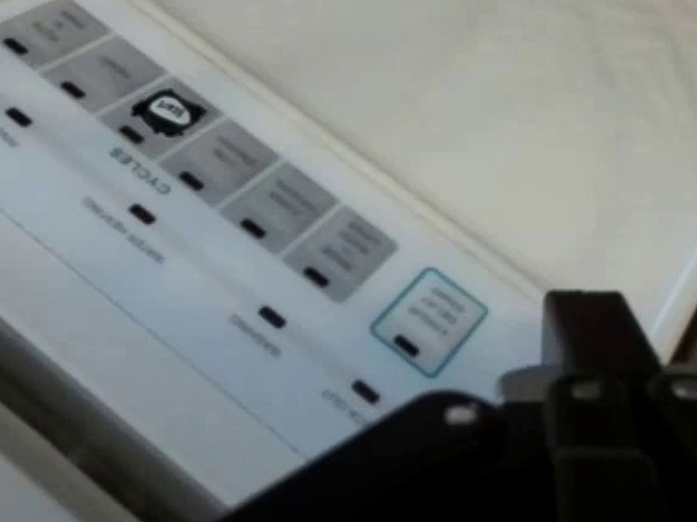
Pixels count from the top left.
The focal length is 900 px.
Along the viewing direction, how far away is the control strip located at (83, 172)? Approximately 19.4 cm.
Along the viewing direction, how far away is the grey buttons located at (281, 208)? Approximately 20.6 cm.
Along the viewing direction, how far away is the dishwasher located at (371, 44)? Approximately 28.2 cm.
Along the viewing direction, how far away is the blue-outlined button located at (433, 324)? Approximately 20.0 cm.
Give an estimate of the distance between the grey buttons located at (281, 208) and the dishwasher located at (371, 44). Approximately 9.4 cm.
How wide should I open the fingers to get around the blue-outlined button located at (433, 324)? Approximately 1.8 cm.
